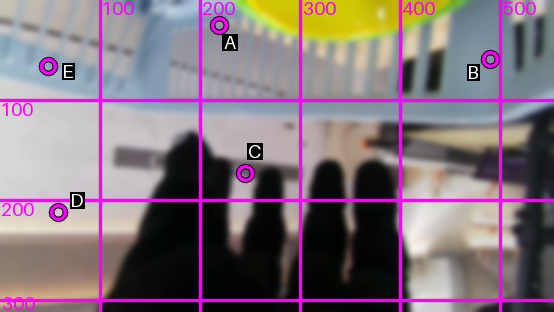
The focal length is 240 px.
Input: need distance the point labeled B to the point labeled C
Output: roughly 409mm
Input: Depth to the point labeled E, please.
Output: roughly 267mm
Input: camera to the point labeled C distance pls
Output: roughly 508mm
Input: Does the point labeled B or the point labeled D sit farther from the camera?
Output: the point labeled D
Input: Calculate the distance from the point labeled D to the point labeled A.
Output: roughly 394mm
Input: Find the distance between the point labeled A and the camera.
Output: roughly 324mm
